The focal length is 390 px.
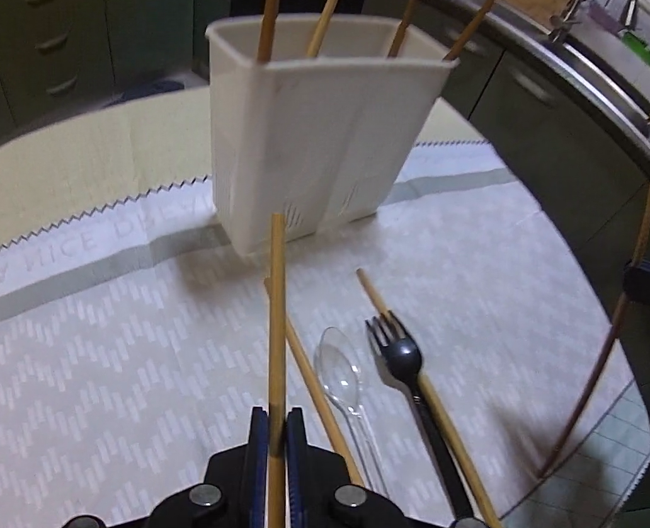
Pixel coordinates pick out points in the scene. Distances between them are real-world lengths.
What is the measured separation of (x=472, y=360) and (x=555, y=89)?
70.4 cm

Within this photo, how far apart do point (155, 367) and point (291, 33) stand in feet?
0.73

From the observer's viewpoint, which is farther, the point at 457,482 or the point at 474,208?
the point at 474,208

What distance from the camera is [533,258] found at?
363mm

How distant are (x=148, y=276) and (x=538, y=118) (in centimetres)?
83.6

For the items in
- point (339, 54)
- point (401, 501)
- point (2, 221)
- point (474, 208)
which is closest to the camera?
point (401, 501)

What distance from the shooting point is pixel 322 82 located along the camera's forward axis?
0.17 metres

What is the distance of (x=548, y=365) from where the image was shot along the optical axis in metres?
0.29

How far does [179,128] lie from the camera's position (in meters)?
0.35

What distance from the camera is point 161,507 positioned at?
2.53 inches

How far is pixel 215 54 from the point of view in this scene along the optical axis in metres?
0.17

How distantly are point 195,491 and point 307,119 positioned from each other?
0.576ft

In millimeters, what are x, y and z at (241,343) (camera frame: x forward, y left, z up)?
(243, 54, -51)

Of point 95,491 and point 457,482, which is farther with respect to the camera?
point 457,482

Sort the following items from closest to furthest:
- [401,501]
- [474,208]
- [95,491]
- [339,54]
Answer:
[95,491] < [401,501] < [339,54] < [474,208]

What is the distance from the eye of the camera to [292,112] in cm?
18.3

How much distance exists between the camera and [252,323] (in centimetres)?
25.2

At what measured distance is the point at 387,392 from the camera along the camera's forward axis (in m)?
0.25

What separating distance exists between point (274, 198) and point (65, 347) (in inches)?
6.70

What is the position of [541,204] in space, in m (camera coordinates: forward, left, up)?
(0.819, -0.518, 0.159)

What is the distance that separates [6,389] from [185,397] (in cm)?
13.0

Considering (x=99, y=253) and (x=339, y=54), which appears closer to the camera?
(x=339, y=54)

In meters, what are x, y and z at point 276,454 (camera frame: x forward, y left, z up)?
(0.109, 0.014, -0.059)
